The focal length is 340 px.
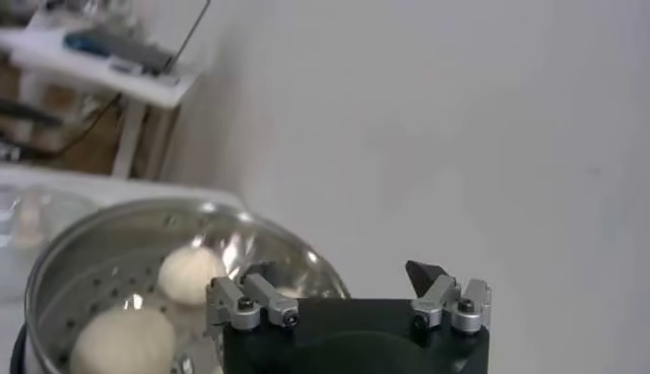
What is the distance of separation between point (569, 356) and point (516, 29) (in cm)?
38.3

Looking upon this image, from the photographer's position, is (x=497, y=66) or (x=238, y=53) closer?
(x=497, y=66)

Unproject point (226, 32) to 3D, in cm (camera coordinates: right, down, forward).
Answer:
(-38.2, -59.6, 125.8)

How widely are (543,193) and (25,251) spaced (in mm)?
668

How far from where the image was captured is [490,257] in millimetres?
429

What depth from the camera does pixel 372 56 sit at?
63.0cm

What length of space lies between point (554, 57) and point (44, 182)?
76.2 centimetres

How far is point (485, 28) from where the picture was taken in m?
0.450

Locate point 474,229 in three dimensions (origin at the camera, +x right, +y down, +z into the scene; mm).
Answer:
(195, 51, 448)

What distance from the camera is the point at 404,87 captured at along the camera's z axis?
56.1cm

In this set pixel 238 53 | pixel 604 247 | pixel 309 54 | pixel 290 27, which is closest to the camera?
pixel 604 247

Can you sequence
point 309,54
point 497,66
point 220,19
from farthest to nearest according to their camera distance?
1. point 220,19
2. point 309,54
3. point 497,66

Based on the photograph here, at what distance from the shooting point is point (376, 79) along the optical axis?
616 mm

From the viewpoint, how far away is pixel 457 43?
484mm

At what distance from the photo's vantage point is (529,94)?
402 millimetres

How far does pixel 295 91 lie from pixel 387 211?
1.422 ft

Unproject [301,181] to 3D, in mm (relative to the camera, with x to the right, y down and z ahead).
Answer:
(-66, -23, 801)

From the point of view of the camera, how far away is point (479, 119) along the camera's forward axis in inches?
17.77

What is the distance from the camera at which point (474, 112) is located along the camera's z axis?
0.457m

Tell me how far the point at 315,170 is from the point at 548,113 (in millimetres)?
470

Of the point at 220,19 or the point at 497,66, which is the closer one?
the point at 497,66

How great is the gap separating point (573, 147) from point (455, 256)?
0.195 metres

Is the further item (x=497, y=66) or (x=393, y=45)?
(x=393, y=45)
